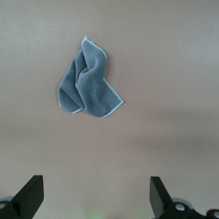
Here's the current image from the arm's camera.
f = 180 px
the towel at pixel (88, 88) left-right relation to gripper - left
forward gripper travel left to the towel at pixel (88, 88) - 338 millimetres
